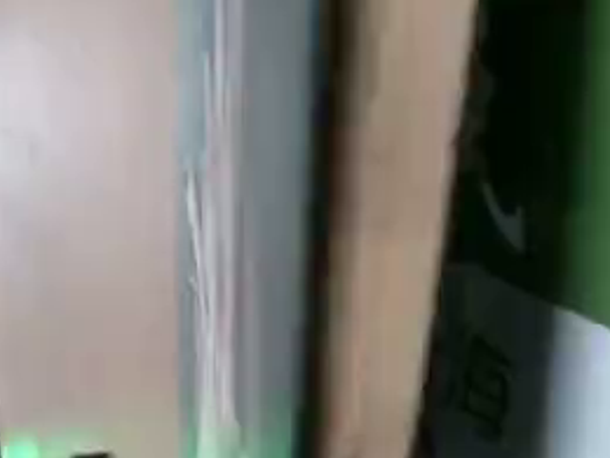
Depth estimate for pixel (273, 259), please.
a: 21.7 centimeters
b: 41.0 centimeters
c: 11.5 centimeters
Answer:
c
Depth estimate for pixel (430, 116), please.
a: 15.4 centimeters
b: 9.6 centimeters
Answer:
b
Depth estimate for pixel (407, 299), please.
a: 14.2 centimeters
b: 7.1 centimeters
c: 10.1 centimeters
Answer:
c
